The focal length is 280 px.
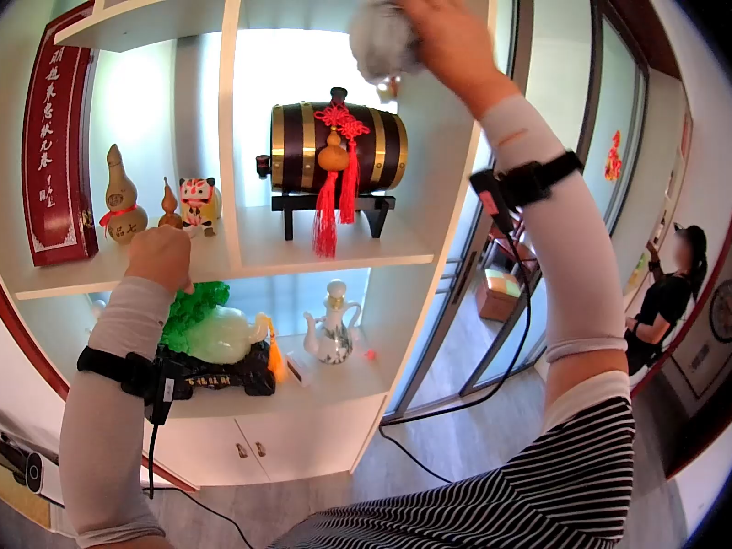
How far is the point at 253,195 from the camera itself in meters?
0.511

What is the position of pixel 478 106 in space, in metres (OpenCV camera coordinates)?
(0.107, -0.154, 0.212)

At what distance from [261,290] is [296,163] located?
1.432 ft

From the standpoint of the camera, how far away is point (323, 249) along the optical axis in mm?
403

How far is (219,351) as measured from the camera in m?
0.516

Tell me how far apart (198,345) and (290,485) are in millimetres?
1068

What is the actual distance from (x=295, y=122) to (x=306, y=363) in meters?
0.534

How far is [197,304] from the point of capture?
1.473ft

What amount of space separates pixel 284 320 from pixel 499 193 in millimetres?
670

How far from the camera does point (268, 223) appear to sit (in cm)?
53.7

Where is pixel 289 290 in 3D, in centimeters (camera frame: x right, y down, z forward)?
(-20.1, 4.1, 72.3)

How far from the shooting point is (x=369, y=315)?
30.92 inches

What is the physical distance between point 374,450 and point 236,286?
1191 millimetres

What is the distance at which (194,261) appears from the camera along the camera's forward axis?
1.187 feet

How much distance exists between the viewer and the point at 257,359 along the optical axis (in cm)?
57.3

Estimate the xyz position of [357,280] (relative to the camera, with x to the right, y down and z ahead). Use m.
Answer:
(-0.021, 0.017, 0.747)

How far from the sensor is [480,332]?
219.5cm
